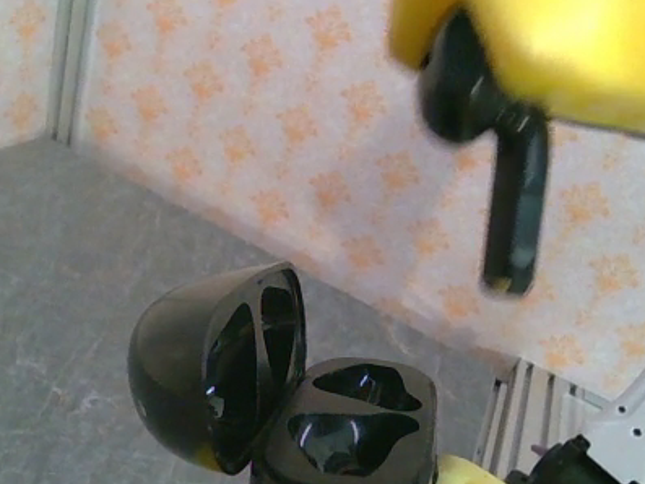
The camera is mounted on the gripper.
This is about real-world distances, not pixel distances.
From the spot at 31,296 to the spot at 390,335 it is 40.5 cm.
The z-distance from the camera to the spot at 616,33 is 6.2 cm.
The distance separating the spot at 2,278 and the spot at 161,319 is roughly 64.3 cm.
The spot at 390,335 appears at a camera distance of 77.8 cm.
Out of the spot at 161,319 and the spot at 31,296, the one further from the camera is the spot at 31,296.
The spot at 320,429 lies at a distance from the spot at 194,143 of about 85.0 cm.
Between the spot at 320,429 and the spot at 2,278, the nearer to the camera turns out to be the spot at 320,429.
